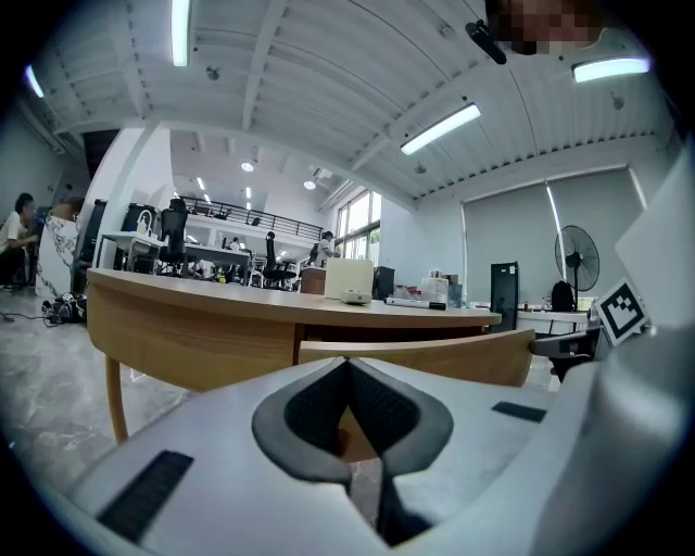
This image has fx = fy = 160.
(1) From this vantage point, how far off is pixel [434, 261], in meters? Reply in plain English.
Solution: Looks like 3.36 m.
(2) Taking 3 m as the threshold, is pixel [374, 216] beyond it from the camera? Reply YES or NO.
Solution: YES
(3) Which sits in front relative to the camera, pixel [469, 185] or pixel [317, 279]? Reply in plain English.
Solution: The nearer one is pixel [317, 279].
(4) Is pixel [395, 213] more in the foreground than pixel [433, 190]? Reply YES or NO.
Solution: NO
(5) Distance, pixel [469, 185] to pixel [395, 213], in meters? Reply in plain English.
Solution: 2.17 m
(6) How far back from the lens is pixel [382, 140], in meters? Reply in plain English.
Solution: Estimated at 2.03 m.
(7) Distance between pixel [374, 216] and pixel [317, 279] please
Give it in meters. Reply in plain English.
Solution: 4.59 m or so.
